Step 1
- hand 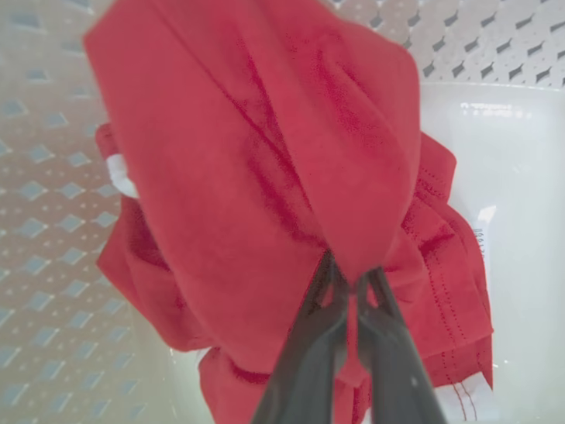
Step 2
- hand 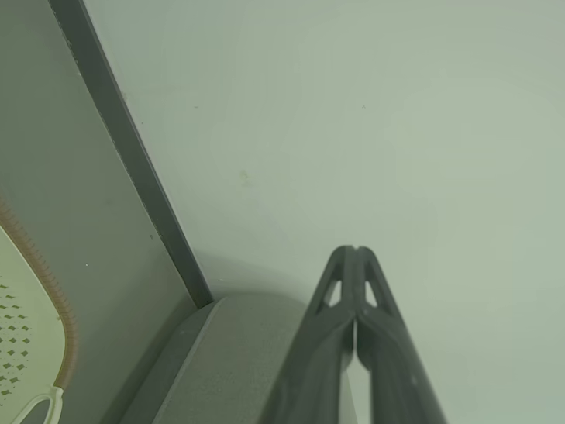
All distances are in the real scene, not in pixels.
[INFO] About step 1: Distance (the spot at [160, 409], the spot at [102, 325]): 2 inches
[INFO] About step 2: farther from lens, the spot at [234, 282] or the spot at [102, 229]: the spot at [234, 282]
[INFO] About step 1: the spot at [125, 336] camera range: 7 inches
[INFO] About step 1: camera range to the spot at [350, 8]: 6 inches
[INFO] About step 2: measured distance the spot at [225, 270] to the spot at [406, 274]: 14 inches
